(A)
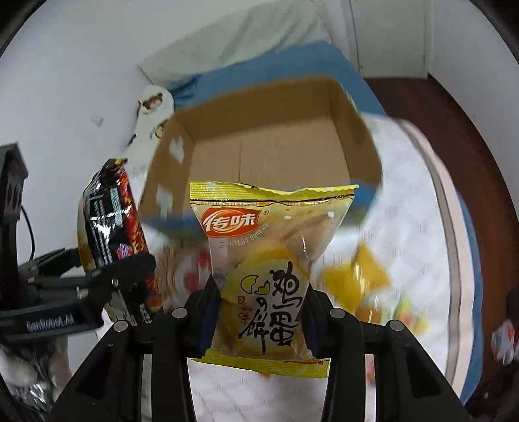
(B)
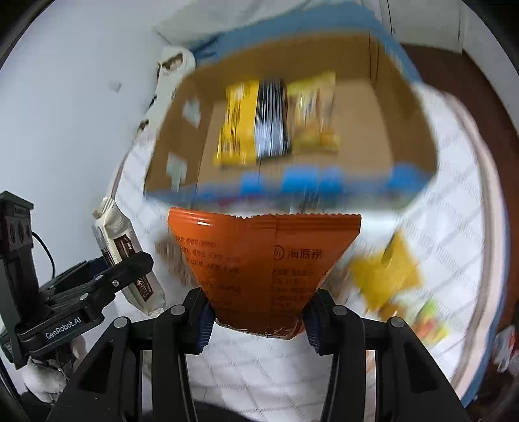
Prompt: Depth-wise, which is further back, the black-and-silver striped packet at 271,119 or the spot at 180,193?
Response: black-and-silver striped packet at 271,119

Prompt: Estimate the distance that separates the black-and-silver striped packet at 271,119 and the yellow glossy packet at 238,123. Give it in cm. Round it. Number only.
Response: 5

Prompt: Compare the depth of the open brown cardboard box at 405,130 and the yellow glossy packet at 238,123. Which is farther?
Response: yellow glossy packet

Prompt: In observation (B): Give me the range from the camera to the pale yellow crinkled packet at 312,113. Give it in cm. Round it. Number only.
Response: 24

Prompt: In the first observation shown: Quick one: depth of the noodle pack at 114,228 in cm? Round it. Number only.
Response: 14

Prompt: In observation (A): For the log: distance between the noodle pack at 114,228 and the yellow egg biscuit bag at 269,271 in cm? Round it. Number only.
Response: 13

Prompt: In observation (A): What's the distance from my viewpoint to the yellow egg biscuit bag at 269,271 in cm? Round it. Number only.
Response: 9

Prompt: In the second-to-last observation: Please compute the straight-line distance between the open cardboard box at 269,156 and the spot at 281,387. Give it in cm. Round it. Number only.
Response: 38

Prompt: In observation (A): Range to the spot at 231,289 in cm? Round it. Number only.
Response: 9

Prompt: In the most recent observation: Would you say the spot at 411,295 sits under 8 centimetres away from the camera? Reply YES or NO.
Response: NO

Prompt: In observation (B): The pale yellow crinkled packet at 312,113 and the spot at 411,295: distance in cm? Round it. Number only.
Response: 28

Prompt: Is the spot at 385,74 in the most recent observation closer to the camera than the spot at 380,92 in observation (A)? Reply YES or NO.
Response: YES

